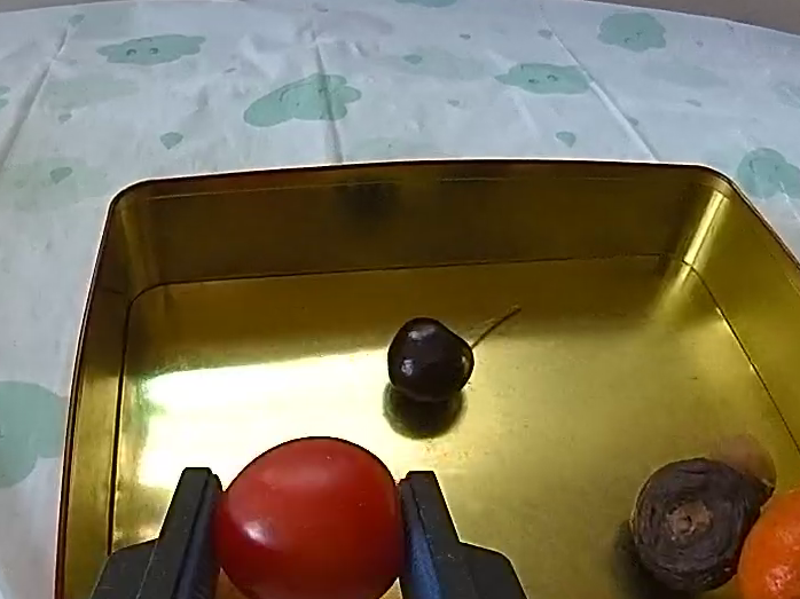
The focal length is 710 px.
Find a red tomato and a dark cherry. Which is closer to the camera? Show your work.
Red tomato: at (311, 525), depth ~ 10.1 cm
Dark cherry: at (431, 360), depth ~ 21.7 cm
Comparison: 10.1 < 21.7
Closer to the camera: red tomato
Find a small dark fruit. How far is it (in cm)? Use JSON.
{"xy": [692, 514], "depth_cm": 17.0}
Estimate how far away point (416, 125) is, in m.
0.354
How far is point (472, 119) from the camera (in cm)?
36.1
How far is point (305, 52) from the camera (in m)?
0.412
